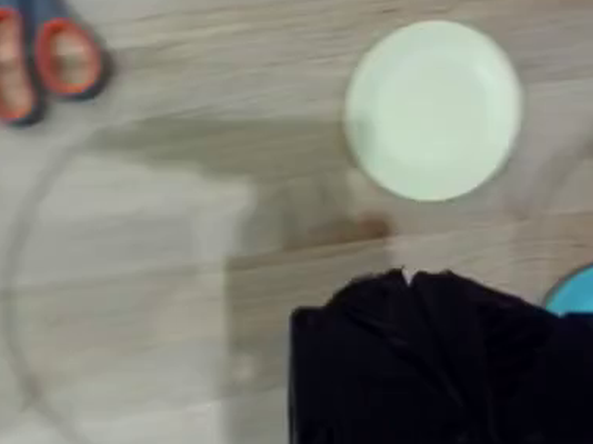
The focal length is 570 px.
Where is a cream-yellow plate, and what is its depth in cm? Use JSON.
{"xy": [433, 98], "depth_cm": 37.7}
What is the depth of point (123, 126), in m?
0.36
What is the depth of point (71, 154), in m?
0.36
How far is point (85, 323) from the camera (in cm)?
36.6
